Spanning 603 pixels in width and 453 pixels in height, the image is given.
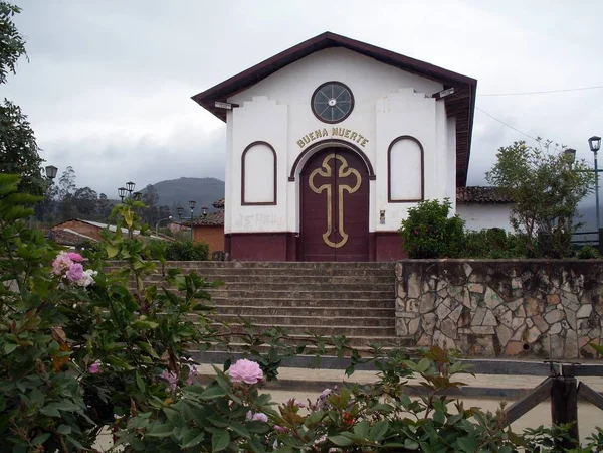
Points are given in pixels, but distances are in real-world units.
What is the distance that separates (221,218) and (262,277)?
2191 centimetres

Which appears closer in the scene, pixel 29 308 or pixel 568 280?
pixel 29 308

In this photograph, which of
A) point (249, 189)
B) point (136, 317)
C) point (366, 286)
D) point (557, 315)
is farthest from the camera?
point (249, 189)

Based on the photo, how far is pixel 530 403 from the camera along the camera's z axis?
300 cm

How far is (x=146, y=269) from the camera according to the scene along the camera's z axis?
10.1 ft

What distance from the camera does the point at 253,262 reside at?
615 inches

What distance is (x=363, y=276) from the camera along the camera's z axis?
47.0 feet

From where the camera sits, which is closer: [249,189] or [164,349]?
[164,349]

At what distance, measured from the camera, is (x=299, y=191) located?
60.8 feet

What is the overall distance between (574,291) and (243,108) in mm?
10737

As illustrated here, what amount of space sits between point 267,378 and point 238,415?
1.10m

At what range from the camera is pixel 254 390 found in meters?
2.20

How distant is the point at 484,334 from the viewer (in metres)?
11.6

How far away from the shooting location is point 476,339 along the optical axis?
456 inches

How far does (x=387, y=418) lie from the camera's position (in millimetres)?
2635

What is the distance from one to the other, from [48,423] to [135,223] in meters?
1.15

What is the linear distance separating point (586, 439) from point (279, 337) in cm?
156

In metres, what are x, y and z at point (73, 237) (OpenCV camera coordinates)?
(-12.42, 0.58, 35.72)

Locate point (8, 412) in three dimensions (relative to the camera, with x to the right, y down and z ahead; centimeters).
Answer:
(-107, 68, 238)

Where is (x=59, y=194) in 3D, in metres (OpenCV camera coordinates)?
(-25.48, -3.34, 69.00)

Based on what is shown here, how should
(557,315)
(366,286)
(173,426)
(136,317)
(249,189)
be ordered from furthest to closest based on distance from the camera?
(249,189) > (366,286) > (557,315) > (136,317) > (173,426)

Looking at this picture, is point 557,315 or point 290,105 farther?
point 290,105

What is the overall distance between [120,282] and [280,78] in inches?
643
